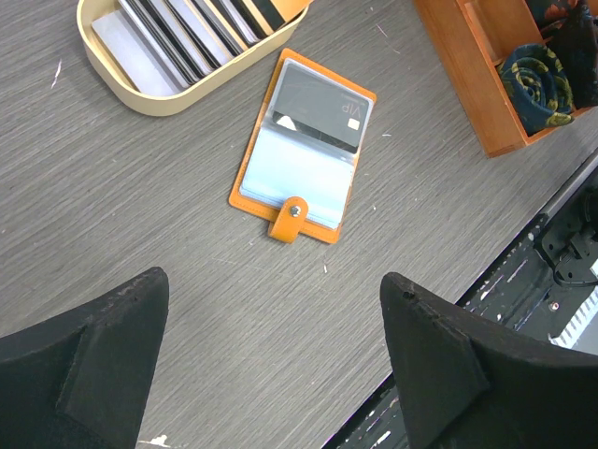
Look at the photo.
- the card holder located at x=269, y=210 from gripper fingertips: 20.1 cm.
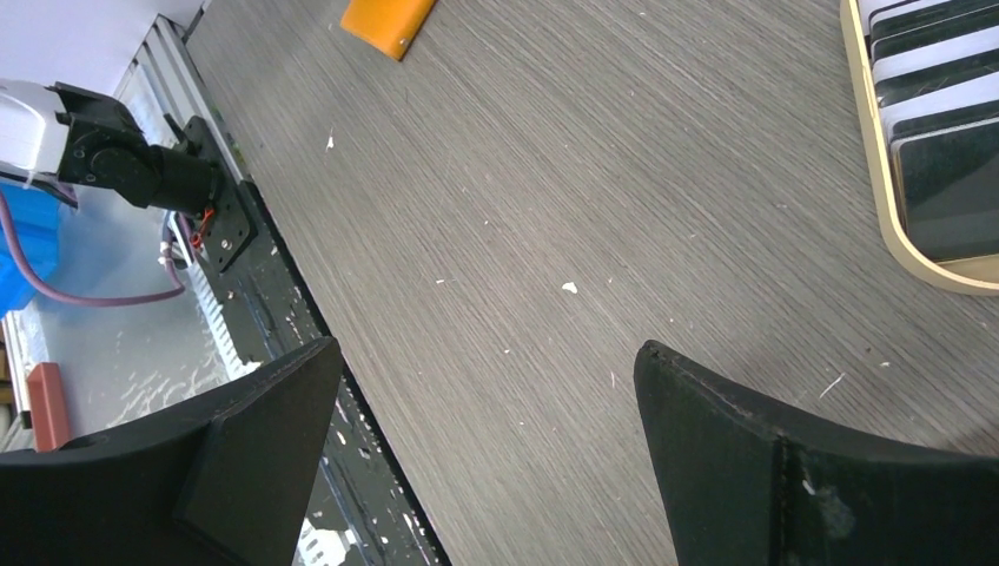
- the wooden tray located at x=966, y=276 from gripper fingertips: 22.7 cm.
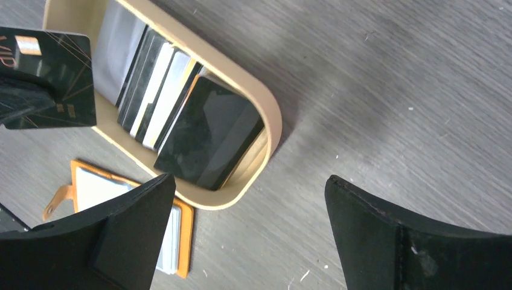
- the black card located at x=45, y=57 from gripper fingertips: 13.7 cm.
